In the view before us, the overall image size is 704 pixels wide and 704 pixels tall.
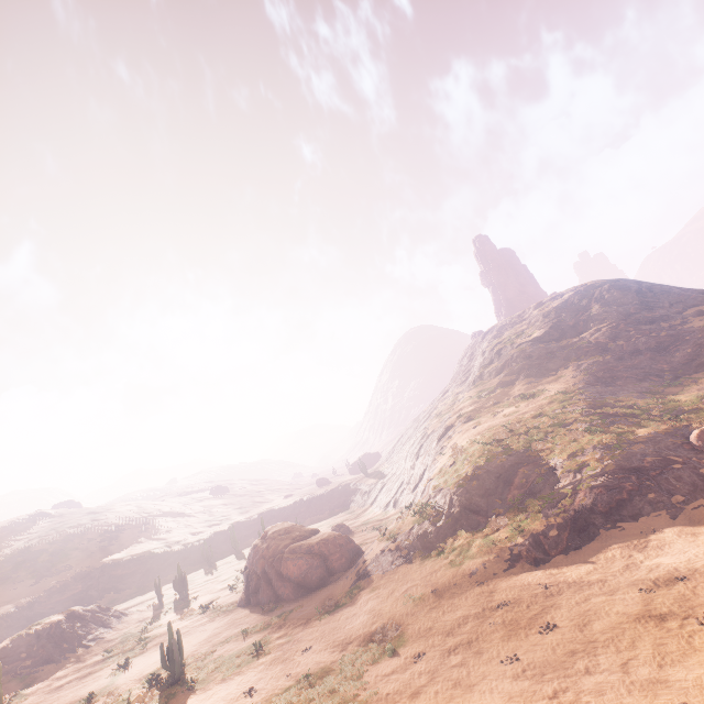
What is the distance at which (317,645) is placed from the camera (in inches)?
731

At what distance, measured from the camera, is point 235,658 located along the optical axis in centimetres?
2030

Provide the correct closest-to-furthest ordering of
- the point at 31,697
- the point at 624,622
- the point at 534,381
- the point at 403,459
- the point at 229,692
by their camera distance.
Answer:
the point at 624,622 → the point at 229,692 → the point at 31,697 → the point at 534,381 → the point at 403,459

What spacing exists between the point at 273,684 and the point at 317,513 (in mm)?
55222

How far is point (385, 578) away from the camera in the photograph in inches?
901

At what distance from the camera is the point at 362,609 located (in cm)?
2031

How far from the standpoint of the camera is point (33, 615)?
48656 mm

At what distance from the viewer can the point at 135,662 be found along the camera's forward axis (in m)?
25.0

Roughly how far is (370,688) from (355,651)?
3152mm

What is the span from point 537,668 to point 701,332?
43665 mm

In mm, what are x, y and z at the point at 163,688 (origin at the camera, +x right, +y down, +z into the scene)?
(-10535, 18766, 19656)

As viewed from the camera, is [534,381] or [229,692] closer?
[229,692]

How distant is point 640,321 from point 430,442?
31992 millimetres

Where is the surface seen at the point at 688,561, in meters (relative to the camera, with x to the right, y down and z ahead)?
(14.34, 8.94, 15.02)

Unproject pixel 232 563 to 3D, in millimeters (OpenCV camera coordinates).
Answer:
(-17472, 30999, 51531)

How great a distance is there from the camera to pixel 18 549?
6306 cm

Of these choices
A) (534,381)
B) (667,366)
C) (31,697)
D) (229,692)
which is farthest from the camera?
(534,381)

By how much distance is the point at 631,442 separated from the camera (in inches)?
950

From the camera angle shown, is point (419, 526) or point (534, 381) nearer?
point (419, 526)

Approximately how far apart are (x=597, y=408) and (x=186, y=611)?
141 ft

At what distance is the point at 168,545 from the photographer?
63.4 metres

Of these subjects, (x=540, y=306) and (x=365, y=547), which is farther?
(x=540, y=306)

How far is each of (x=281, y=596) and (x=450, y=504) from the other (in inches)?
598
